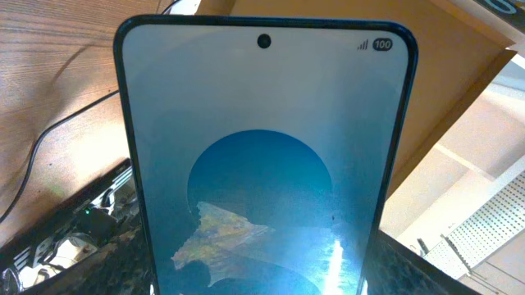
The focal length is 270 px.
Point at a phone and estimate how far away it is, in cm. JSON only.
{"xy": [265, 98], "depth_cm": 7.1}
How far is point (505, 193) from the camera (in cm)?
230.4
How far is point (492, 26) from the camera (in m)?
0.751
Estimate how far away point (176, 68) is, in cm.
6.8
